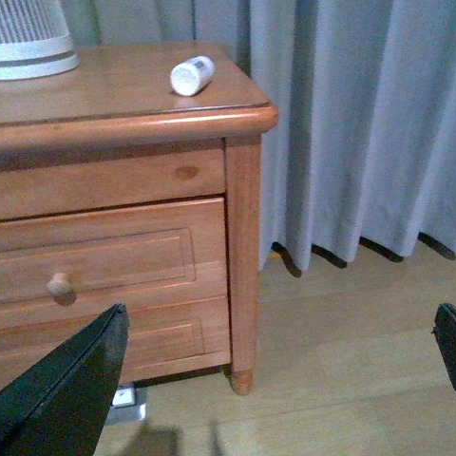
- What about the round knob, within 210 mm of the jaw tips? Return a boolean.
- False
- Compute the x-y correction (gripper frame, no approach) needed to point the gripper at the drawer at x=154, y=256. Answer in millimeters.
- 117 mm left, then 173 mm down.
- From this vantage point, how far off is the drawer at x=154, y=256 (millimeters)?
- 437 mm.
